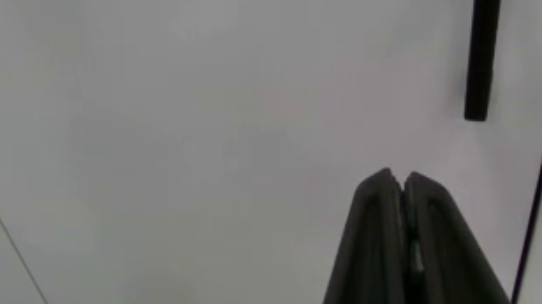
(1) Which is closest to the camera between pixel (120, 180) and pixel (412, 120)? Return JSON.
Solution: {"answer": "pixel (412, 120)"}
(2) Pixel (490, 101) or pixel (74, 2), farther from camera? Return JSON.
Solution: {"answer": "pixel (74, 2)"}
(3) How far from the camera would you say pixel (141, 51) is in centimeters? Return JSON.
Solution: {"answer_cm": 31.8}
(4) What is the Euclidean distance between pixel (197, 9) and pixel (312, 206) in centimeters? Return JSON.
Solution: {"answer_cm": 12.8}
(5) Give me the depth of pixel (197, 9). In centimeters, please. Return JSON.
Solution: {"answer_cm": 29.1}
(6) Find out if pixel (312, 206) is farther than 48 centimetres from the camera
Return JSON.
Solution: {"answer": false}
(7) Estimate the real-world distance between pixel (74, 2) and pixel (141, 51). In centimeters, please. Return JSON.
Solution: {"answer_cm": 3.9}
